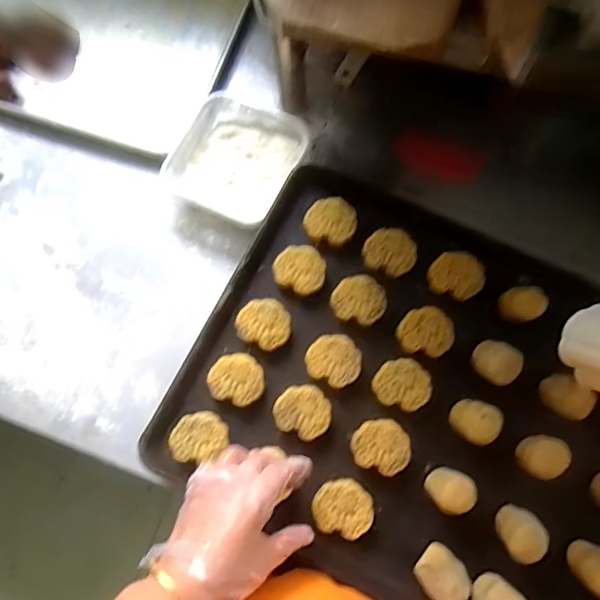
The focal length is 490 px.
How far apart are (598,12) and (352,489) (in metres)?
0.48

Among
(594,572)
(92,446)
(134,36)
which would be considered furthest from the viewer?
(134,36)

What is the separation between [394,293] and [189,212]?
29.8 centimetres

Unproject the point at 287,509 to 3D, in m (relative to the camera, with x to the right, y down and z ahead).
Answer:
(-0.013, 0.217, 0.513)

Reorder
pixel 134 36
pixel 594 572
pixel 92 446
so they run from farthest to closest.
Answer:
pixel 134 36, pixel 92 446, pixel 594 572

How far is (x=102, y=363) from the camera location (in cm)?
62.4

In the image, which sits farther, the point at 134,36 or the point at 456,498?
the point at 134,36

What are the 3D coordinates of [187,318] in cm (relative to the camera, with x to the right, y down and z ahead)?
(-14.9, 2.5, 65.2)

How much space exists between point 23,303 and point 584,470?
2.289 ft

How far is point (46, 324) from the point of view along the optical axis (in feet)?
2.09

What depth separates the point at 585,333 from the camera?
14.53 inches

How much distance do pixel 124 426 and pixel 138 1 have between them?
0.65 m

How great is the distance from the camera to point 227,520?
0.40m

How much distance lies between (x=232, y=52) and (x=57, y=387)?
1.728 feet

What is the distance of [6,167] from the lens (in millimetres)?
696

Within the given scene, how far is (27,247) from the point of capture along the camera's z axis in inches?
26.40

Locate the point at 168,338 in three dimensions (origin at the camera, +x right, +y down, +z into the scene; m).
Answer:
(-0.171, 0.050, 0.643)

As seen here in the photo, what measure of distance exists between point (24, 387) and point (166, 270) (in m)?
0.23

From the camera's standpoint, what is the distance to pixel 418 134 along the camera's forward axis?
67.4 centimetres

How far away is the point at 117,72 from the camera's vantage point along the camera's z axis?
28.73 inches

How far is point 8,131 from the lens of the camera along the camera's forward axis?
704mm

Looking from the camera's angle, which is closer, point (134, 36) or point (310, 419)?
point (310, 419)
